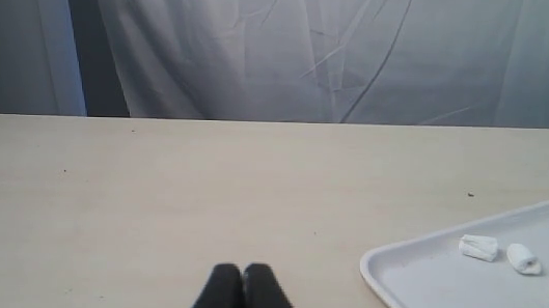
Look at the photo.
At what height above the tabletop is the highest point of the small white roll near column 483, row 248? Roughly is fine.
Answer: 15 mm.
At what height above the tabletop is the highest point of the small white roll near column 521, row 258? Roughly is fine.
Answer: 17 mm.
